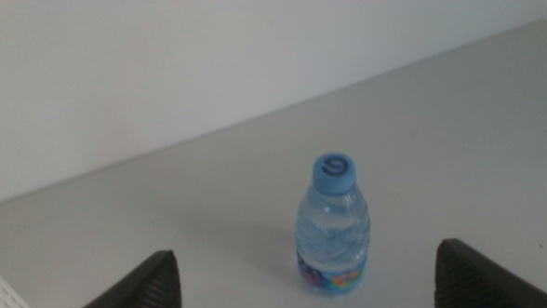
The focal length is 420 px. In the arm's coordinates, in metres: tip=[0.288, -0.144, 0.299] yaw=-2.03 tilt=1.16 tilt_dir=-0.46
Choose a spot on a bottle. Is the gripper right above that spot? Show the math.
Bottle: at (332, 228)
Where the gripper would land: below the picture
Gap right in the picture: about 0.021 m
Gap up in the picture: about 0.132 m
Picture right, in the arm's axes = (cos(yaw), sin(yaw)) = (cos(-2.03), sin(-2.03)) = (-0.443, -0.896)
Picture up, in the arm's axes = (-sin(yaw), cos(yaw)) = (0.896, -0.443)
Move = gap right * picture right + gap up * picture up = 0.021 * (-0.443, -0.896) + 0.132 * (0.896, -0.443) = (0.109, -0.077) m
Target = tip + move = (0.288, -0.144) + (0.109, -0.077) = (0.397, -0.221) m
Length of the move = sqrt(0.109^2 + (-0.077)^2) = 0.133 m
Lined up (within 0.02 m)? 0.133 >= 0.02, so no
